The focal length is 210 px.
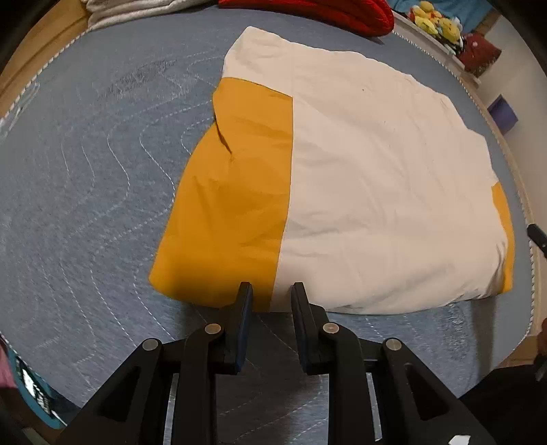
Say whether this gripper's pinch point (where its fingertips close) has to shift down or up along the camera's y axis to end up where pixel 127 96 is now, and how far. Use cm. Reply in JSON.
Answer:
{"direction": "up", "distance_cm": 21.0}

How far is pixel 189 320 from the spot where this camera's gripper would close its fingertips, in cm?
6.7

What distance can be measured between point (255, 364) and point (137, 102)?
0.297 metres

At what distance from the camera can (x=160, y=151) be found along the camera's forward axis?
0.166m

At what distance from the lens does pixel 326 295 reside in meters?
0.128

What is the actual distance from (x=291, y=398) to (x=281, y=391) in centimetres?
1.2

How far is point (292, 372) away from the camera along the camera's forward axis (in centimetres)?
13.3

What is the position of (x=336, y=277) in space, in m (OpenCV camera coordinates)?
(0.041, 0.030, 0.129)

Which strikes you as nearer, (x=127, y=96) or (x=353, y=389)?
(x=353, y=389)

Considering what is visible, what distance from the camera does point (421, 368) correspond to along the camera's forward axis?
0.047 metres

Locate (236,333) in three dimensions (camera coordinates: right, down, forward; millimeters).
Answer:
(-14, 40, 75)

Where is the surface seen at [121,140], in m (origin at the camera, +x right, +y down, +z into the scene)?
(-0.159, -0.095, 0.162)

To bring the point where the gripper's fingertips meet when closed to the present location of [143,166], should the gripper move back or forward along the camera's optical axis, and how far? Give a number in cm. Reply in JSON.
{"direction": "forward", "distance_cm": 2.9}

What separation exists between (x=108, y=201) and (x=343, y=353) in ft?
0.672

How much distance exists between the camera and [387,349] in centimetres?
6.0

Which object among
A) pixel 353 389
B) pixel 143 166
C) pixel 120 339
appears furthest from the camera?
pixel 143 166

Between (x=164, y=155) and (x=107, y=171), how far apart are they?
0.215 feet

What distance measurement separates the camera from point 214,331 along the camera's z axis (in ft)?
0.238

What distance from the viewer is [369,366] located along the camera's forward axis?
6.1cm

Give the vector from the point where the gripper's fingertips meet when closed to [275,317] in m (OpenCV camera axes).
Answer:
(0.002, 0.028, 0.013)

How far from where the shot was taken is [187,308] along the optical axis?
13.5 centimetres

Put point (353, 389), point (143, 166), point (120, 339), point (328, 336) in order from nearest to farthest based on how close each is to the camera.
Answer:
point (353, 389) → point (328, 336) → point (120, 339) → point (143, 166)

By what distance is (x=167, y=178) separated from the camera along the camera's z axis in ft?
0.524

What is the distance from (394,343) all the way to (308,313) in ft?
0.133

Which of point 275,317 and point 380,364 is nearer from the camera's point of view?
point 380,364

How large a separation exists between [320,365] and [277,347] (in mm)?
85

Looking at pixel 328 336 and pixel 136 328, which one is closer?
pixel 328 336
